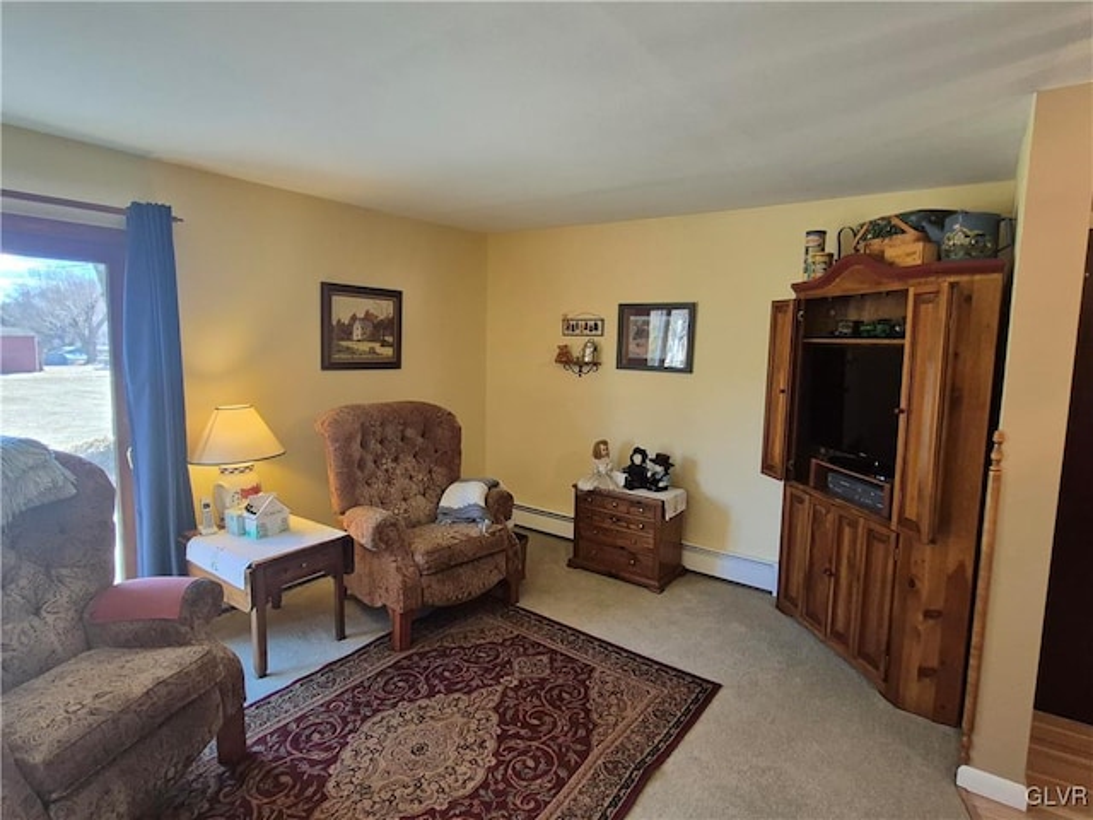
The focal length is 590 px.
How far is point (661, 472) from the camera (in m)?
4.01
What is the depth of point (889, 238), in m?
2.83
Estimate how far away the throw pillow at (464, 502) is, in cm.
361.7
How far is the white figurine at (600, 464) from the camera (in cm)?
409.4
